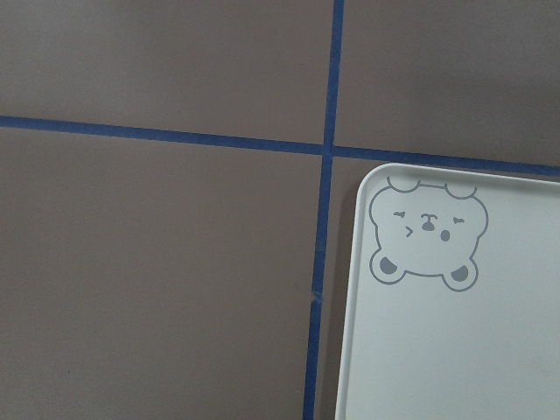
Depth reading at the point at (185, 25)? Round it.
=> Roughly 38 centimetres.
How far into the scene is the point at (79, 346), counting from the camera? Round it.
=> I'd say 36 centimetres.
The point at (79, 346) to the point at (157, 363), how far? Round it.
=> roughly 7 centimetres
So how far away from us is the point at (31, 146) in this picture? Round it.
=> The camera is 37 centimetres from the point at (31, 146).
Checking: how far is the point at (157, 363) from my camera right now? Round it.
=> 36 centimetres from the camera.
In this photo, does the point at (80, 374) lie less than 20 centimetres from the point the shot was taken from?
=> no
need distance the point at (171, 287) to the point at (366, 278)
Round it.
=> 18 centimetres or so.
